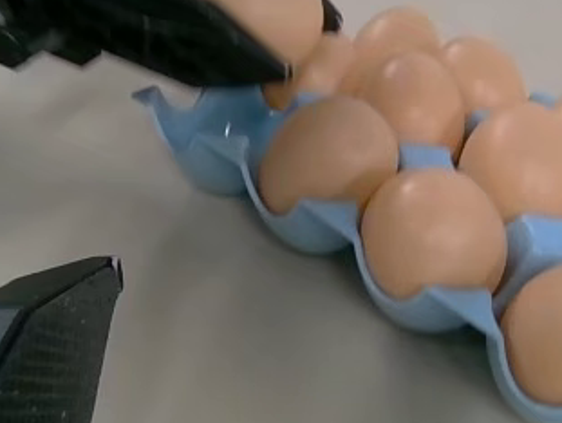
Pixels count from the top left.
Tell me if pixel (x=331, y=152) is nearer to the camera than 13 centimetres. nope
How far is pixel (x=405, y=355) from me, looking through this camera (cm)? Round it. 22 centimetres
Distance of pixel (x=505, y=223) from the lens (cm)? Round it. 25 centimetres
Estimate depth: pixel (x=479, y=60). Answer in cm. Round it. 30 centimetres
